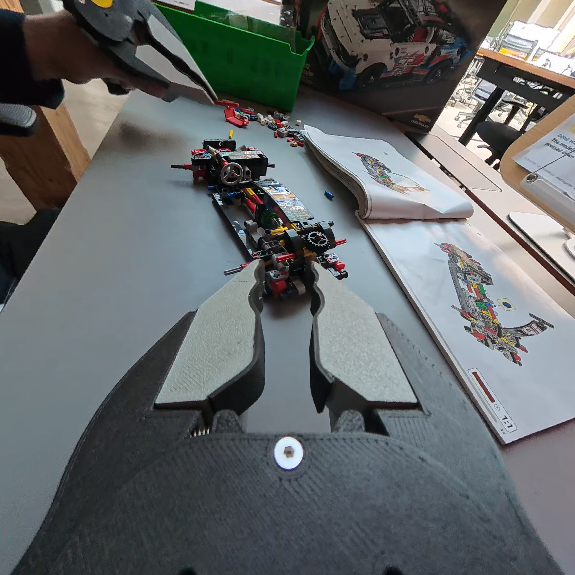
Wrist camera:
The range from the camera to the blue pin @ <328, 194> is 0.33 meters.
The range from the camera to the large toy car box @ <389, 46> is 0.56 meters.
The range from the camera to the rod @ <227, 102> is 0.47 meters.
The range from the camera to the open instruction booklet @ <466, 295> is 0.26 meters.
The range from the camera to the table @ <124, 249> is 0.22 meters.
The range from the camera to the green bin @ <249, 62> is 0.46 meters.
